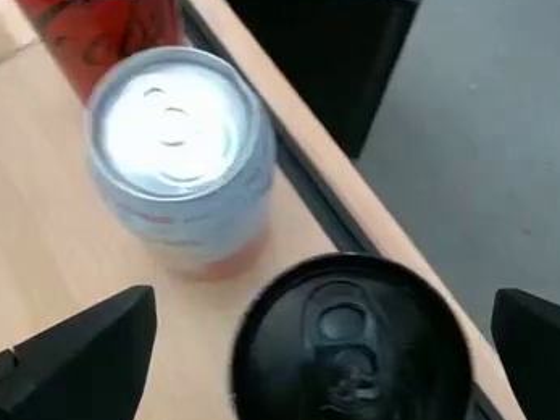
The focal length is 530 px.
1. how much to nudge the hand left or right for the black-topped can at (352, 377)
In inches, please.
0.2 inches to the right
